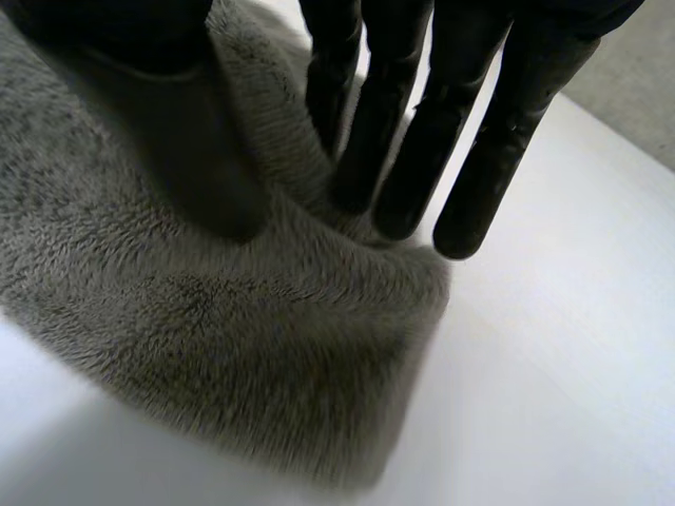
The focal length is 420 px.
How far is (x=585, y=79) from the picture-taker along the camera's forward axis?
1.965 feet

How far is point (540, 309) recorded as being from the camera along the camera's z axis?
0.827 ft

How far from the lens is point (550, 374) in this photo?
0.732 ft

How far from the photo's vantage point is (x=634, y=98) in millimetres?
575

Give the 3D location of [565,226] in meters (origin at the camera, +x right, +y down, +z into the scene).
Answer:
(0.186, -0.019, 0.330)

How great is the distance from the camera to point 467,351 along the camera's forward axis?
20.9 cm

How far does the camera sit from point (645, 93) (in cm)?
56.6

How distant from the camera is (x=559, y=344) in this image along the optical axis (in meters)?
0.241

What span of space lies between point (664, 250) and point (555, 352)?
25.4 centimetres

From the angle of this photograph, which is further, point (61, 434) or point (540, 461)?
point (540, 461)

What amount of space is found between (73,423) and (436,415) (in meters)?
0.139

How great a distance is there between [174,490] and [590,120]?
668mm

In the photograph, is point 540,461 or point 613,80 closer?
point 540,461

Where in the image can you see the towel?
[243,337]

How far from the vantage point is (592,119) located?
0.595 meters

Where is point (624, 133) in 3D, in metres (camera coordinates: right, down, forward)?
(0.424, -0.169, 0.599)

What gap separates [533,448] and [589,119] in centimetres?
55.3

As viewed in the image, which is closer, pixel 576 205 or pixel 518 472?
pixel 518 472
